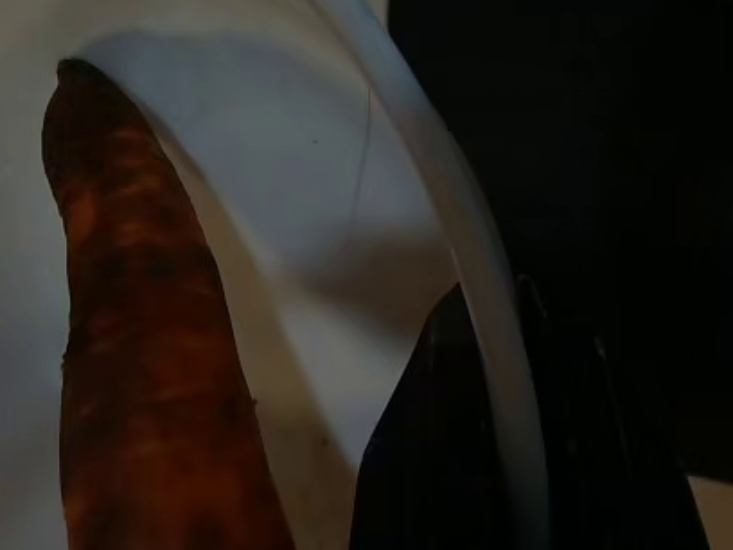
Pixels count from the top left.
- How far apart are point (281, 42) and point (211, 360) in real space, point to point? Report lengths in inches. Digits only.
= 2.0
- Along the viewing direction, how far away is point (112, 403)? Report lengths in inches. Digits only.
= 4.4
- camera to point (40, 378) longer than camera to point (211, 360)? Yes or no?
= Yes.
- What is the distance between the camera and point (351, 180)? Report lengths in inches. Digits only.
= 4.7
